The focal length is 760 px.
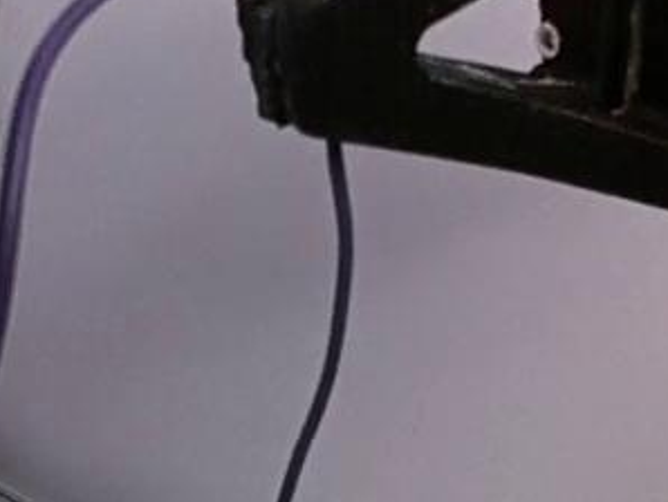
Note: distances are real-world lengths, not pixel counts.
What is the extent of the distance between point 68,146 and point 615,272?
1.361 feet

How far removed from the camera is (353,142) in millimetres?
84

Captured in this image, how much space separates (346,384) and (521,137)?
448 millimetres

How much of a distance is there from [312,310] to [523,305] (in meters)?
0.144

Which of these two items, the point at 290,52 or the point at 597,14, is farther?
the point at 597,14

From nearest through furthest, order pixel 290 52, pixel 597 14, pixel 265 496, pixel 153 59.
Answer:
pixel 290 52 < pixel 597 14 < pixel 153 59 < pixel 265 496

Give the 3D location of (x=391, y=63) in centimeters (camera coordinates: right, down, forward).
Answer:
(0.6, -2.0, 8.1)

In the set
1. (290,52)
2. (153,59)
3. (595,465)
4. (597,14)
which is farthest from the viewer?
(153,59)

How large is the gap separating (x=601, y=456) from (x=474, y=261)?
0.154m

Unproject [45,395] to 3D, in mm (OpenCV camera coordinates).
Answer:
(-257, 130, 644)

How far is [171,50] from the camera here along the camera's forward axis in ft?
1.721

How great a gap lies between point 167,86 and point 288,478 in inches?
11.80

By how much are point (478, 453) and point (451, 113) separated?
44.9cm

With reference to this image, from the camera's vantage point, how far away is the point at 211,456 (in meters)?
0.584

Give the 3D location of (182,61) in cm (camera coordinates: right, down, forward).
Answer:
(-10.6, -13.4, 52.3)

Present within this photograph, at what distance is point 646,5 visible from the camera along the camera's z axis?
101 millimetres

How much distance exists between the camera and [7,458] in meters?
0.685

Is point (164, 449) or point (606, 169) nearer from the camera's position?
point (606, 169)

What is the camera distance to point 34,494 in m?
0.680

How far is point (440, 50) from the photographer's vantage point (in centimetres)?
45.8

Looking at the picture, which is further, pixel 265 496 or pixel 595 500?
pixel 265 496

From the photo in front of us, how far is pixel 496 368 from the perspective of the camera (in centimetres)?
48.3

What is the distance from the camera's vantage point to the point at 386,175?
0.484 meters
